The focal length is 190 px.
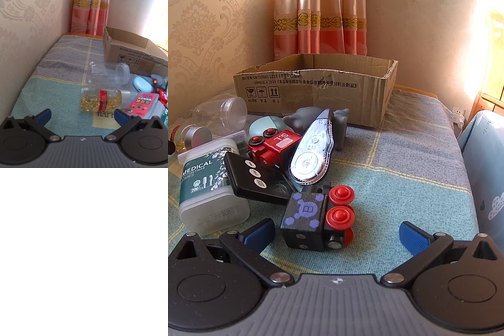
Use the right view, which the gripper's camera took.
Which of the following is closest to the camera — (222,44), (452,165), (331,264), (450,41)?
(331,264)

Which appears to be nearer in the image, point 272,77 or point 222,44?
point 272,77

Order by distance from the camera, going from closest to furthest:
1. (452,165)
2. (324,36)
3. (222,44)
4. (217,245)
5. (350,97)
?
(217,245) → (452,165) → (350,97) → (222,44) → (324,36)

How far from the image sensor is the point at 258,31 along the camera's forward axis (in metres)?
0.499

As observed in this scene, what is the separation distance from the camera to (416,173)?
0.675 feet

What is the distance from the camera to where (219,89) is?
45.2 cm

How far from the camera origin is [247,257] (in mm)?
65

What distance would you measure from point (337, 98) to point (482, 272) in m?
0.251

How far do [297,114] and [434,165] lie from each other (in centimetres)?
17.9

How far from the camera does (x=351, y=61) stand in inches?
16.98

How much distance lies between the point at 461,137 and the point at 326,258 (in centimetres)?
106.2

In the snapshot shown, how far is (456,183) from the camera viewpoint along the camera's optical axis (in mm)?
193

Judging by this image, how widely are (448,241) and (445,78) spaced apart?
1180mm

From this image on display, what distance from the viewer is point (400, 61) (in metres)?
0.954

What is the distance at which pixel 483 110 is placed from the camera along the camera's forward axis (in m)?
0.740

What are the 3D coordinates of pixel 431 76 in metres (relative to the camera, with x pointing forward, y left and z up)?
(0.946, -0.558, 0.547)

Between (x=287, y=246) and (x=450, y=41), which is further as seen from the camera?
(x=450, y=41)

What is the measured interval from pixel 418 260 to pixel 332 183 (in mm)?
136

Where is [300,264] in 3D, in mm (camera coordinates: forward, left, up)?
(128, 26, -71)

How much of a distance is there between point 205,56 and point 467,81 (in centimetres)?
125.6

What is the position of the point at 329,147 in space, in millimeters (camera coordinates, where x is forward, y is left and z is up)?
(191, 6, 20)

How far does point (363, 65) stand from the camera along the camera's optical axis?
429mm

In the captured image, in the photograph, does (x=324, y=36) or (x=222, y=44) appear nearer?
(x=222, y=44)
